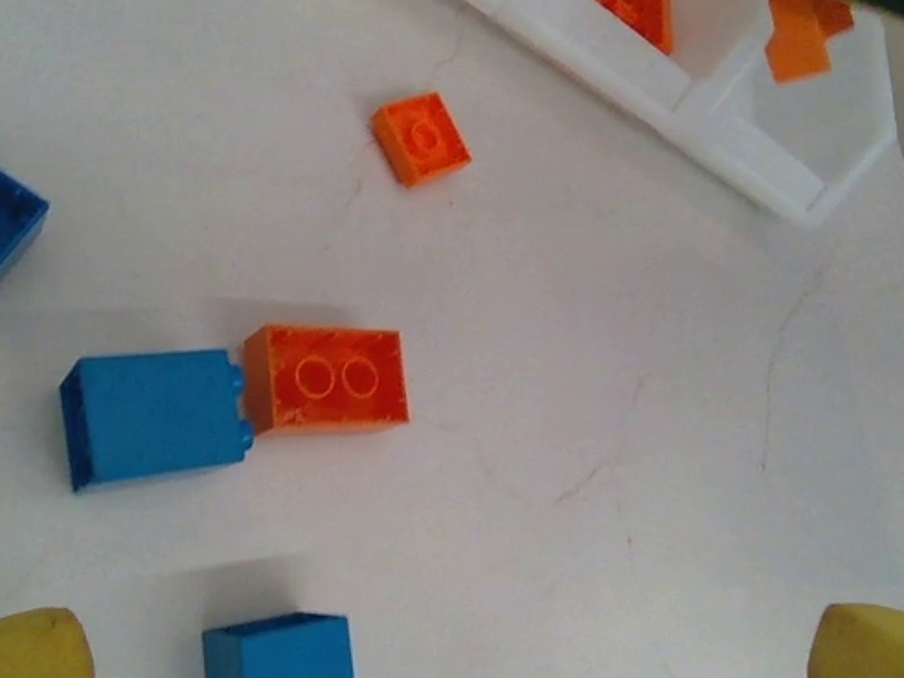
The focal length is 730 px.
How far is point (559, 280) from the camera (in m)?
0.33
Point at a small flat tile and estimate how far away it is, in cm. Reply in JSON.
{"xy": [421, 138], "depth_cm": 29.1}
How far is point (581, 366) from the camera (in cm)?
32.4
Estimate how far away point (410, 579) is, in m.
0.25
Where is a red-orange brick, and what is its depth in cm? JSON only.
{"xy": [326, 377], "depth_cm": 22.8}
